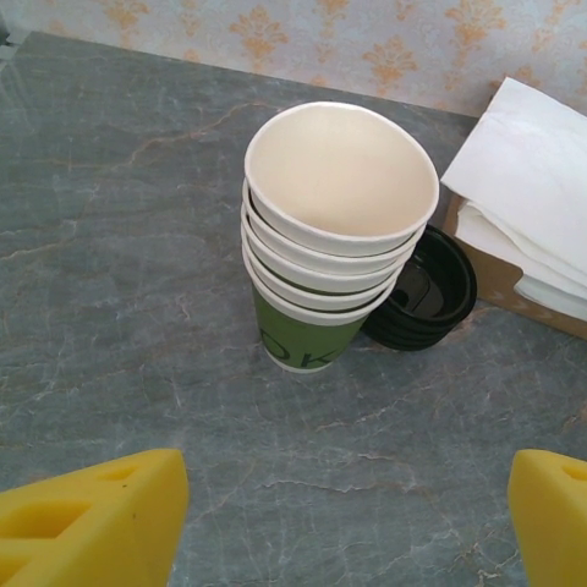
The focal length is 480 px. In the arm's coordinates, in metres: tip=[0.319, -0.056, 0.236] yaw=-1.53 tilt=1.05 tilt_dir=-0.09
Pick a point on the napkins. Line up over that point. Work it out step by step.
Napkins: pixel (580, 208)
Where the gripper would land: (267, 564)
Error right in the picture ≈ 0.237 m
Error up in the picture ≈ 0.261 m
Picture right, in the arm's axes = (cos(yaw), sin(yaw)) = (cos(-1.53), sin(-1.53)) = (0.041, -0.999)
Picture up, in the arm's axes = (-sin(yaw), cos(yaw)) = (0.999, 0.041)
Move = error right × picture right + error up × picture up = 0.237 × (0.041, -0.999) + 0.261 × (0.999, 0.041) = (0.270, -0.226) m
Target = tip + move = (0.319, -0.056) + (0.270, -0.226) = (0.589, -0.282) m
Distance to move = √(0.270² + (-0.226)²) = 0.352 m
Already lined up (within 0.02 m)? 0.352 ≥ 0.02, so no
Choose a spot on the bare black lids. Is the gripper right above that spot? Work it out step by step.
Bare black lids: pixel (427, 294)
Where the gripper would land: (267, 564)
Error right in the picture ≈ 0.102 m
Error up in the picture ≈ 0.176 m
Picture right, in the arm's axes = (cos(yaw), sin(yaw)) = (cos(-1.53), sin(-1.53)) = (0.041, -0.999)
Picture up, in the arm's axes = (-sin(yaw), cos(yaw)) = (0.999, 0.041)
Move = error right × picture right + error up × picture up = 0.102 × (0.041, -0.999) + 0.176 × (0.999, 0.041) = (0.180, -0.095) m
Target = tip + move = (0.319, -0.056) + (0.180, -0.095) = (0.499, -0.151) m
Distance to move = √(0.180² + (-0.095)²) = 0.204 m
Lined up (within 0.02 m)? 0.204 ≥ 0.02, so no
